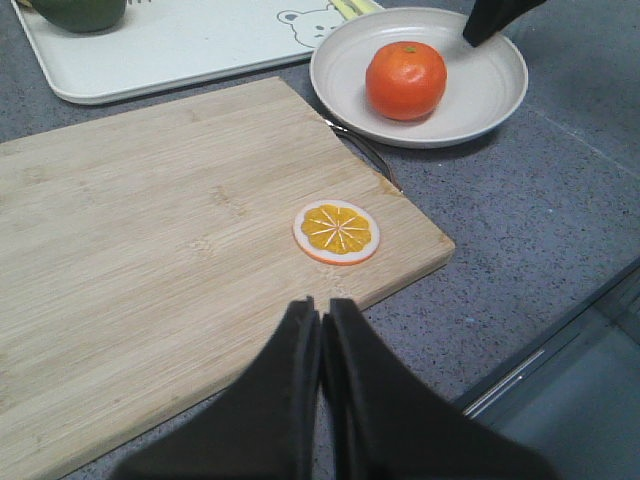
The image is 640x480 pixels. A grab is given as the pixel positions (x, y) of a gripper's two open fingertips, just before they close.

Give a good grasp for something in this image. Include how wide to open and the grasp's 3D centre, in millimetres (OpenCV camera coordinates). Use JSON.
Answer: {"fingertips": [[354, 75], [452, 98]], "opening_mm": 90, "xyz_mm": [74, -118, 443]}

